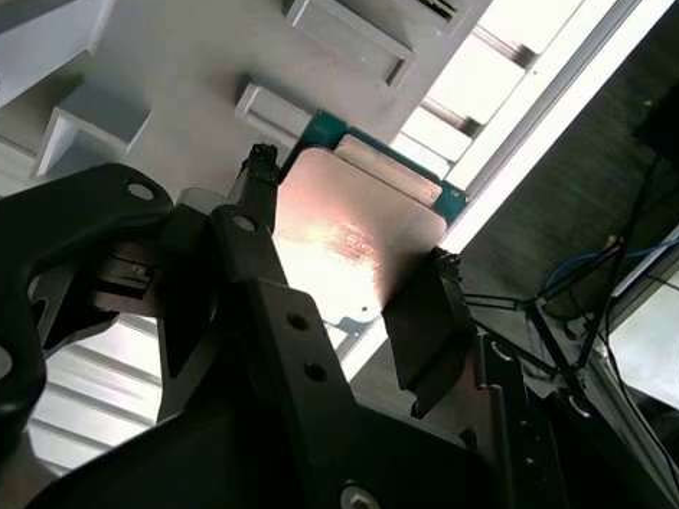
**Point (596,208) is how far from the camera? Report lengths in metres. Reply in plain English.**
In this image, the depth of point (596,208) is roughly 1.306 metres.

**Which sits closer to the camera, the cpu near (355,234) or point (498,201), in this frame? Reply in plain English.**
Between point (498,201) and the cpu near (355,234), the nearer to the camera turns out to be the cpu near (355,234).

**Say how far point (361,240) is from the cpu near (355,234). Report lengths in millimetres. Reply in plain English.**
The straight-line distance between point (361,240) and the cpu near (355,234) is 2 millimetres.

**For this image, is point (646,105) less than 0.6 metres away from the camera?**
nope

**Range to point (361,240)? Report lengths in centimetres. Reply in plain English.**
Seen from the camera, point (361,240) lies at a depth of 14.3 centimetres.

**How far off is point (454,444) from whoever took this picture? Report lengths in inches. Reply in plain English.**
Point (454,444) has a depth from the camera of 3.5 inches.

